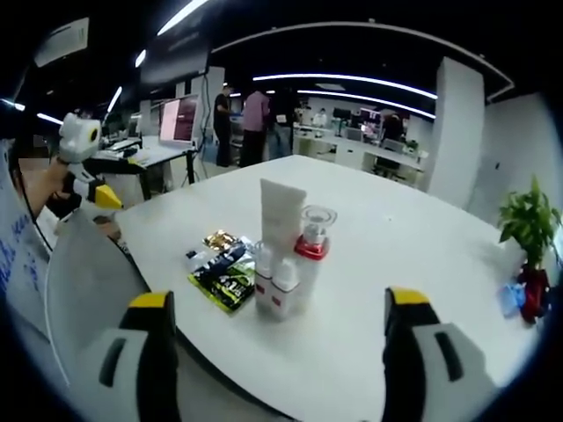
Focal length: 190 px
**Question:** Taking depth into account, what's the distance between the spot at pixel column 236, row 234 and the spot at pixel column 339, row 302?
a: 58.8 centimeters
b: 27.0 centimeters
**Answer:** b

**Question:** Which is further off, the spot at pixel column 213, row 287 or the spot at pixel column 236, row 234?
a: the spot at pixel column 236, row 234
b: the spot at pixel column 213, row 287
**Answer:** a

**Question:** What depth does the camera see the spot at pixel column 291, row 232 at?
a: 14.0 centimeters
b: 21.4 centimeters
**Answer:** b

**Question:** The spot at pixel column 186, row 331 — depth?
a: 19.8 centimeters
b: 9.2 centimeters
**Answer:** a

